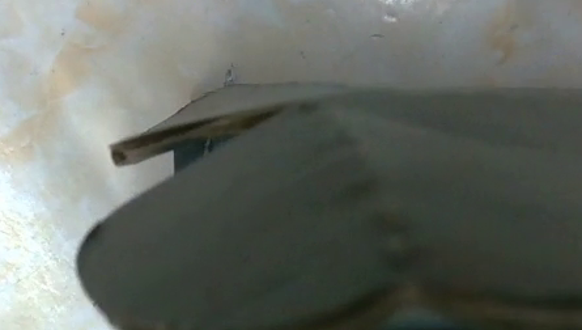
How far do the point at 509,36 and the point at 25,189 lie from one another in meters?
0.134

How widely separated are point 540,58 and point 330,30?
0.188ft

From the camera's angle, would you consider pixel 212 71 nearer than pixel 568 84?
Yes

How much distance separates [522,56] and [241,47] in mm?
74

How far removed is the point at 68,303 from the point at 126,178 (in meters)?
0.043

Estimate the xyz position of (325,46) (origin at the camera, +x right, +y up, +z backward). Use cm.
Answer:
(0.8, 3.0, -15.1)

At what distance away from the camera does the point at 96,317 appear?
16.1cm

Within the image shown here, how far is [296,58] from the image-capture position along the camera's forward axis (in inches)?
5.91

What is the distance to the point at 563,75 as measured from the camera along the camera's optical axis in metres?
0.166

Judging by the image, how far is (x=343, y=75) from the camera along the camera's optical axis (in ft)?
0.505

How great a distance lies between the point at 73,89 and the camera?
0.461ft

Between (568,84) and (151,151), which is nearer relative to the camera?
(151,151)

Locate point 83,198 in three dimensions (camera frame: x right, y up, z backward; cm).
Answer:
(-5.7, -0.9, -14.9)

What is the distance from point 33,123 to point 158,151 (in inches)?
1.34

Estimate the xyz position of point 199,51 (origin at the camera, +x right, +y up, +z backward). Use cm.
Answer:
(-2.4, 2.8, -14.4)

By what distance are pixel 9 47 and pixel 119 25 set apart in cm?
2.8

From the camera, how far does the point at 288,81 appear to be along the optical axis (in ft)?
0.496

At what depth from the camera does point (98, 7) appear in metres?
0.136

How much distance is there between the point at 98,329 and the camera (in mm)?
162

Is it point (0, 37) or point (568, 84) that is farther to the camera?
point (568, 84)

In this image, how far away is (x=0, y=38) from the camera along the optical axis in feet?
0.438
